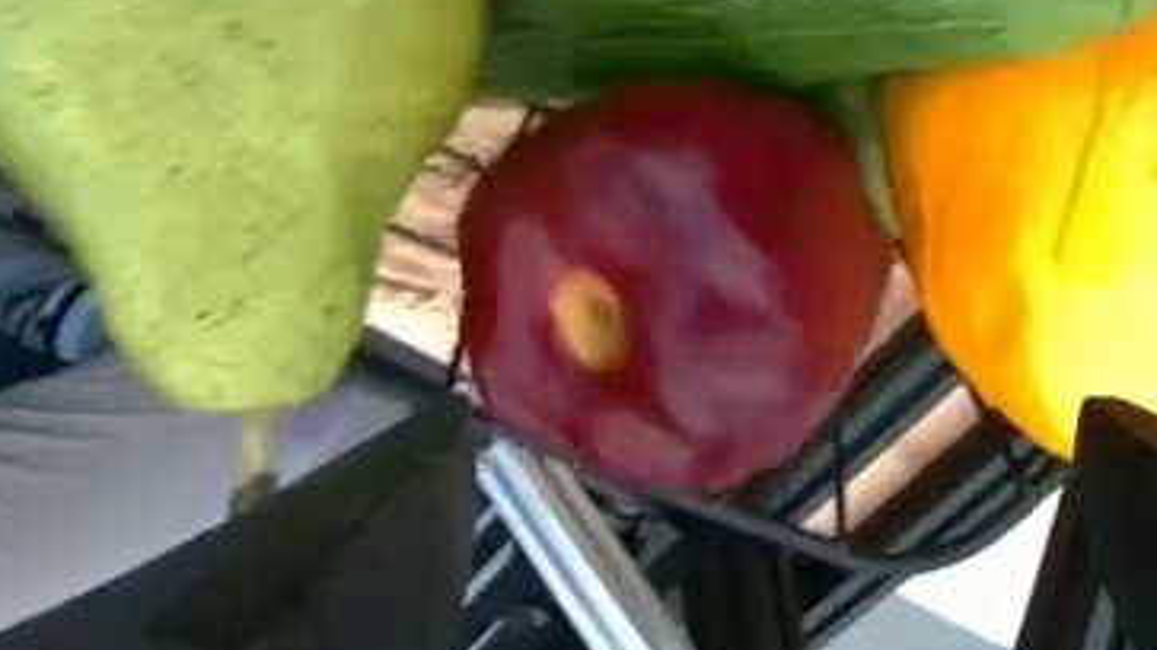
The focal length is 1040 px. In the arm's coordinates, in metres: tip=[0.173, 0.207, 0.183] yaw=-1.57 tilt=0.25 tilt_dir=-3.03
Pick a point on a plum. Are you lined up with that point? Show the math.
Plum: pixel (674, 285)
Spot straight below the gripper: (757, 191)
Offset right in the image: about -0.012 m
Offset up in the image: about -0.010 m
Image right, in the arm's axes = (cos(yaw), sin(yaw)) = (cos(-1.57), sin(-1.57)) = (0.001, -1.000)
Image up, in the arm's axes = (-sin(yaw), cos(yaw)) = (1.000, 0.001)
Move = offset right * image right + offset up * image up = -0.012 * (0.001, -1.000) + (-0.010) * (1.000, 0.001) = (-0.010, 0.012) m
Target = tip + move = (0.173, 0.207) + (-0.010, 0.012) = (0.163, 0.219) m
Distance to move = sqrt((-0.010)^2 + 0.012^2) = 0.016 m
Lined up (within 0.02 m)? 0.016 < 0.02, so yes
